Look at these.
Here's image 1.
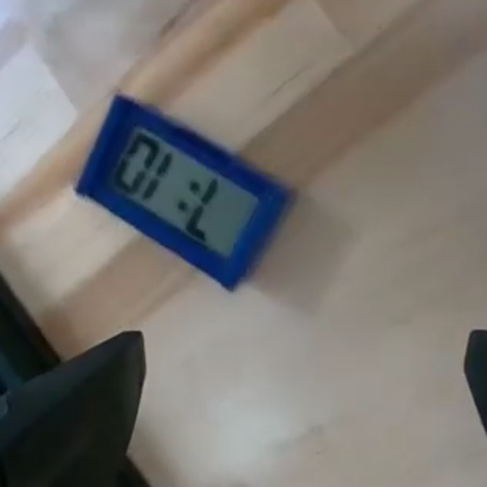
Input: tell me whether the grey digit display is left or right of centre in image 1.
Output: Left
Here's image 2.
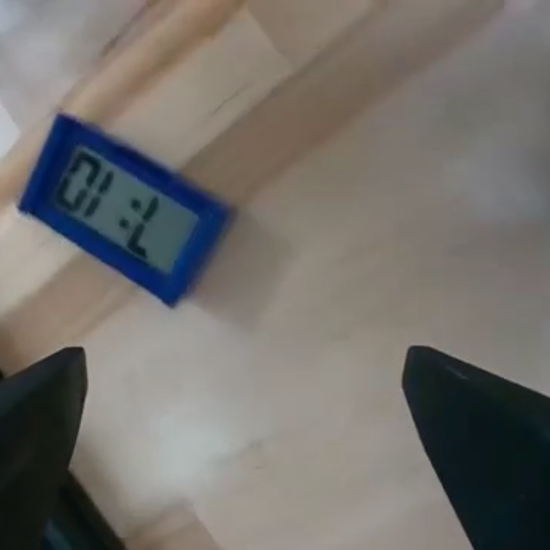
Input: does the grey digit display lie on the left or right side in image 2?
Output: Left
